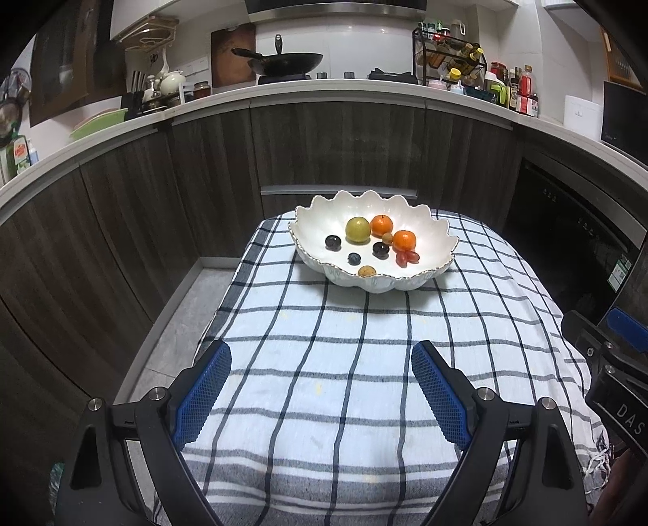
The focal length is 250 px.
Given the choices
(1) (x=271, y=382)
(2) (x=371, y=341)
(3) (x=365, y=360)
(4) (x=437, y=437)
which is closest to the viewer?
(4) (x=437, y=437)

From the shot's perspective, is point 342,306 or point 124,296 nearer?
point 342,306

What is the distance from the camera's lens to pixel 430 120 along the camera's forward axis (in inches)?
25.62

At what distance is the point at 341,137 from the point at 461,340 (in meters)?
0.719

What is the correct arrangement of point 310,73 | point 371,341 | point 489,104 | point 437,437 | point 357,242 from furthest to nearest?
point 310,73 → point 489,104 → point 357,242 → point 371,341 → point 437,437

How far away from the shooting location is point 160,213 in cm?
81.7

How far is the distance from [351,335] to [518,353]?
247mm

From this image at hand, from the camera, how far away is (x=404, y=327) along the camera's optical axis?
0.317 metres

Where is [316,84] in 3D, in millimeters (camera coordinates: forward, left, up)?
(607, 13, 594)

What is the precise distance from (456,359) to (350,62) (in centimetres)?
137.1

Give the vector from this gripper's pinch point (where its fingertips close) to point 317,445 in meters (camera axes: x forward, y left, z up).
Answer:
(0.072, 0.003, -0.131)

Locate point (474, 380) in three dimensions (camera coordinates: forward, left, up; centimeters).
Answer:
(24.1, -18.6, -12.7)

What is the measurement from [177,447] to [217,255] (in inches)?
46.45

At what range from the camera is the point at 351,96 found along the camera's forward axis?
640 millimetres

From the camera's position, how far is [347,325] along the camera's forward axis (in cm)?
32.6

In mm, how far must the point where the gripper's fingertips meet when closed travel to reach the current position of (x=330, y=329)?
194

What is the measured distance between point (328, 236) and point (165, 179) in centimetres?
80.4

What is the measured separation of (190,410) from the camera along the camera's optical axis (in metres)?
0.065

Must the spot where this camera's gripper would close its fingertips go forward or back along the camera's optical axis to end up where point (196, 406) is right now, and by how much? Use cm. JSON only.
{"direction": "back", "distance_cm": 6.0}

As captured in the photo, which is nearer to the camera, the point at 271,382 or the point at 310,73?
the point at 271,382

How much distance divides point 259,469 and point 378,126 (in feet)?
2.910

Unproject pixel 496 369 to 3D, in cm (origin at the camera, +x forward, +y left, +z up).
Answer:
(24.6, -22.7, -12.1)

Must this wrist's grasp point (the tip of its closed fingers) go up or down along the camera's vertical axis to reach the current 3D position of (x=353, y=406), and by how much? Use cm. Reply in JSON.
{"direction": "down", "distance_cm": 10.3}

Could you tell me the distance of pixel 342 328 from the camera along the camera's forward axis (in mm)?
321

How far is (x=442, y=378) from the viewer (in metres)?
0.078

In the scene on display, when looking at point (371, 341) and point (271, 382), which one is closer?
point (271, 382)

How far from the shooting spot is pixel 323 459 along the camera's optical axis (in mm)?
191
